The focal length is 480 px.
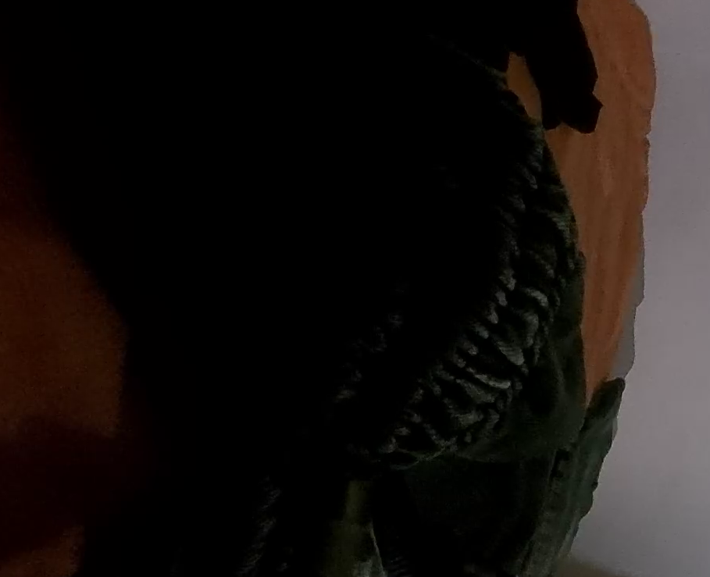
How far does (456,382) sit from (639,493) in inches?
60.20

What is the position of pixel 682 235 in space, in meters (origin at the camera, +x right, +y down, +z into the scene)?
(0.894, -0.176, 1.086)

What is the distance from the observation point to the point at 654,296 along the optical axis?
1.160 meters

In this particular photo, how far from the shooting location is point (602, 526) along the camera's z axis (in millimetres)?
1271

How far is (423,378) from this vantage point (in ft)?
0.276

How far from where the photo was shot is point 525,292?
0.089 meters

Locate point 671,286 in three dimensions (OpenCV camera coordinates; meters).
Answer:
(0.879, -0.037, 1.125)

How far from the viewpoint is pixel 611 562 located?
4.069 feet

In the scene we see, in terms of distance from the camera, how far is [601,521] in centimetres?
127.7

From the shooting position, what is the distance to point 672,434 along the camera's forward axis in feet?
3.717

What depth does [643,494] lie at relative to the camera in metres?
1.188

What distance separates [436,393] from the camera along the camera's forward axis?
0.279 ft

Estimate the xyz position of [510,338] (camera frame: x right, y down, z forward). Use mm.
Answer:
(30, 9, 88)
